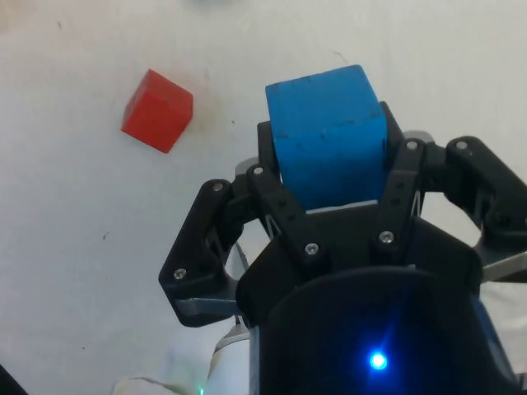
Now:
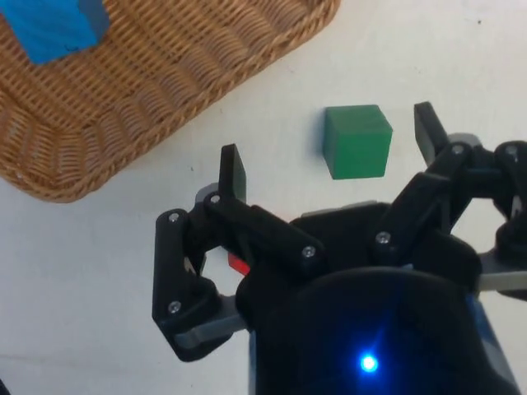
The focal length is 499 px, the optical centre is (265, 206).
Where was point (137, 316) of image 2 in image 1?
[64, 221]
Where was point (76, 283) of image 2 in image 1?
out of view
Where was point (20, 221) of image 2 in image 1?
out of view
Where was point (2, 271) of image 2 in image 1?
out of view
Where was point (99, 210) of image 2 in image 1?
out of view
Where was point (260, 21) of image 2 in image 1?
out of view
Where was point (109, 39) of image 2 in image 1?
out of view
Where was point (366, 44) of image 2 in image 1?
out of view
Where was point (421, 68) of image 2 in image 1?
out of view
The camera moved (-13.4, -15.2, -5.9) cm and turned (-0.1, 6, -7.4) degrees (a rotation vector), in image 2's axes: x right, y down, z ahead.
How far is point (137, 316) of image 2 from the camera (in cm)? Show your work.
In image 1: (64, 221)
Lens distortion: small
With the camera's turn undone = (64, 221) rotated by (0.1, -6, 7.4) degrees = (0, 190)
Parallax in x = 0 - 137 = -137 px
Pixels from centre = 0 - 265 = -265 px
Depth = (focal length × move right - pixels from centre × move ahead) / parallax = (499 × (-13.4) - (-265) × (-5.9)) / (-137) = (-6686.6 - 1563.5) / (-137) = -8250.1 / (-137) = 60.2 cm
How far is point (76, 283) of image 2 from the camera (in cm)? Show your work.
In image 1: out of view, so can't triangulate
Estimated depth ≈ 56.6 cm
